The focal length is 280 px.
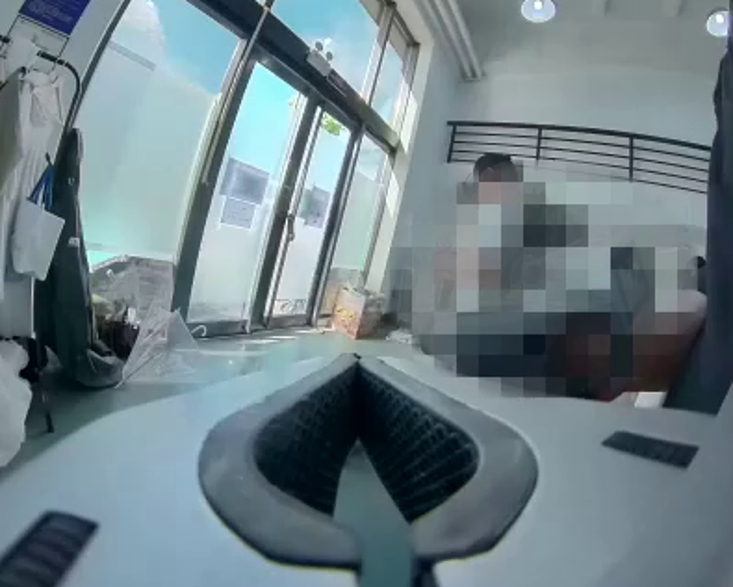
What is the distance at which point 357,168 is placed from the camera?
3.272m

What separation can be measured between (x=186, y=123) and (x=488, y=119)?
491.7 cm

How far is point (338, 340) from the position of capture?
3242 millimetres

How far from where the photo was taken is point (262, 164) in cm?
216.8

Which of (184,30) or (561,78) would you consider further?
(561,78)

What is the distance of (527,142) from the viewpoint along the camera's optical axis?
13.188 feet

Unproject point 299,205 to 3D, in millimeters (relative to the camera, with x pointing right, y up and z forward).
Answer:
(-685, 880, 2694)

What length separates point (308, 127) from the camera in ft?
7.897

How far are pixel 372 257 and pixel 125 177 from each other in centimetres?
323.6

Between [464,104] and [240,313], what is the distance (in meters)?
5.202

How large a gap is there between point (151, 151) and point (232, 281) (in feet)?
4.141

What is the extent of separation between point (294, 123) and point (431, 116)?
278.9 centimetres

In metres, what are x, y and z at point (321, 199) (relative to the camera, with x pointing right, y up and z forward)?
(-0.495, 1.023, 2.938)

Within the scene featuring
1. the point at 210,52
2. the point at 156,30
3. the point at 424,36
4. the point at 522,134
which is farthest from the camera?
the point at 522,134

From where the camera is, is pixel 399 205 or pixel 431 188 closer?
pixel 399 205

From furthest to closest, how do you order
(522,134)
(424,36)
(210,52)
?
(522,134) > (424,36) > (210,52)

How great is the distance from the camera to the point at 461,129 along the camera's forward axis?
4.506 m

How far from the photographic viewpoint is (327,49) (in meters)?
2.090

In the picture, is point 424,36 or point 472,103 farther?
point 472,103

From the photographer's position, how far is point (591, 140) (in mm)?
3539

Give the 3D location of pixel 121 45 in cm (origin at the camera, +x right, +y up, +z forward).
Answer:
(-154.2, 141.0, 91.7)

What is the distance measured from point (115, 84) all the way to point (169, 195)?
33.33 inches

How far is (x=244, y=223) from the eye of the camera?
2.239 metres
